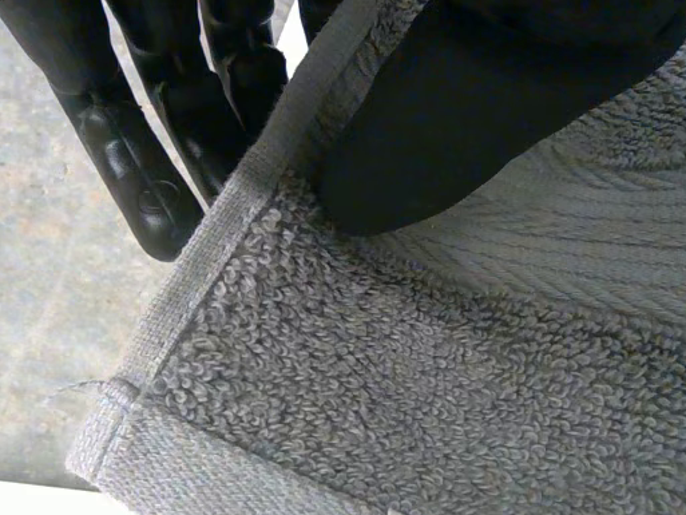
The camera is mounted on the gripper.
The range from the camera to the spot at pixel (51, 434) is 52.9 centimeters.
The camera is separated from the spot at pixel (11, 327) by 49.4 centimeters.
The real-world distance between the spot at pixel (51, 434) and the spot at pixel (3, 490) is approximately 6.4 centimeters.
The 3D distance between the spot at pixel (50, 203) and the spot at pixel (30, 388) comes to 18.9 centimeters.
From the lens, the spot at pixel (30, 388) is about 51.1 centimeters away.
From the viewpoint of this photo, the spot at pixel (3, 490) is 48.7 centimeters away.
